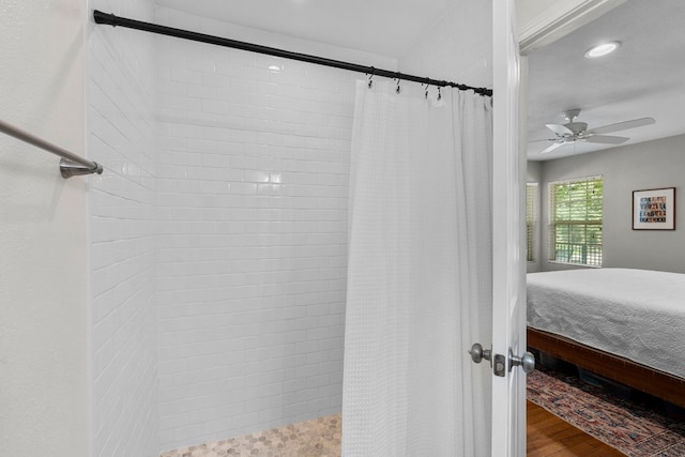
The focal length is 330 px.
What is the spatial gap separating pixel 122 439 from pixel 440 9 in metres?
2.51

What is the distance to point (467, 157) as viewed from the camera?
1564 millimetres

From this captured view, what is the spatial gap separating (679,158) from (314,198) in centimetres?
527

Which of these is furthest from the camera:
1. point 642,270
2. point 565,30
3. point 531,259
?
point 531,259

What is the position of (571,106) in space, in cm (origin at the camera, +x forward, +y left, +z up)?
(356, -246, 131)

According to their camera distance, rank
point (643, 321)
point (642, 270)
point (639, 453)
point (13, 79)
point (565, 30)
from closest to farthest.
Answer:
point (13, 79) < point (565, 30) < point (639, 453) < point (643, 321) < point (642, 270)

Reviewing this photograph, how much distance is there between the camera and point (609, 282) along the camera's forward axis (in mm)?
3352

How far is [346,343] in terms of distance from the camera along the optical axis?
1.36 meters

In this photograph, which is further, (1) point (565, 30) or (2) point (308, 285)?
(2) point (308, 285)

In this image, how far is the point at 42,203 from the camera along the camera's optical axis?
625mm

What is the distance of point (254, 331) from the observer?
6.83ft

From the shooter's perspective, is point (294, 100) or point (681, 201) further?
point (681, 201)

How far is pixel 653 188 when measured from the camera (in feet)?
15.4

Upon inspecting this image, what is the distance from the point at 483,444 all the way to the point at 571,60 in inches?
110

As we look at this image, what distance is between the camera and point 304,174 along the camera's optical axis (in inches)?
86.3

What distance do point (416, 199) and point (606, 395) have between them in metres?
2.69

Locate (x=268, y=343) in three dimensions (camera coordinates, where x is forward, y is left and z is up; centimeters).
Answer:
(211, 48, -73)

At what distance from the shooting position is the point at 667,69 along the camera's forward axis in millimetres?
2699

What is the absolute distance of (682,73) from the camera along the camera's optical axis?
2.76 m

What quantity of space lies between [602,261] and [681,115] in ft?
8.02

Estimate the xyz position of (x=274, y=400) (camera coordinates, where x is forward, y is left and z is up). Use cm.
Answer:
(212, 44, -110)

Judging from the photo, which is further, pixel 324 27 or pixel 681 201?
pixel 681 201

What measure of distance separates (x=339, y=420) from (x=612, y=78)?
3576mm
